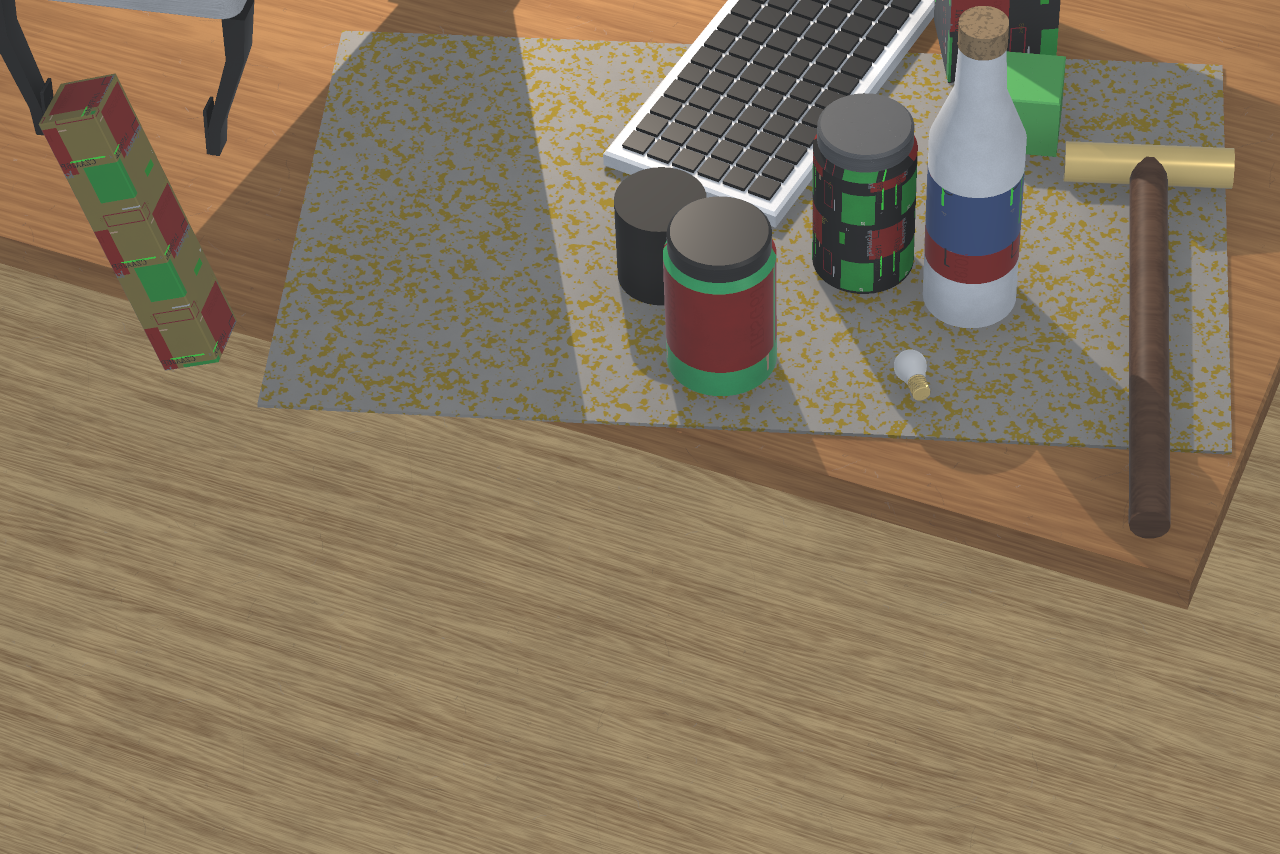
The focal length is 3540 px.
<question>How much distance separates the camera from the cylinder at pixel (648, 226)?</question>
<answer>2.23 m</answer>
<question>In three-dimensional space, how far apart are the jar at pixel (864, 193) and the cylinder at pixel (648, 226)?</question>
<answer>0.14 m</answer>
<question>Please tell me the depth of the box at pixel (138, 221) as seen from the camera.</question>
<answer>2.09 m</answer>
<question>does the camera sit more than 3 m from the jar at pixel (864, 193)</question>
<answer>no</answer>
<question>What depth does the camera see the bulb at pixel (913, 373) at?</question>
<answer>2.21 m</answer>
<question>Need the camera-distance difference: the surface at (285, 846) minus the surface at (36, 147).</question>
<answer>0.41 m</answer>
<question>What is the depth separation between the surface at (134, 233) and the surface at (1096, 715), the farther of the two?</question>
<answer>0.77 m</answer>
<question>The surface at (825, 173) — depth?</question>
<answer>2.21 m</answer>
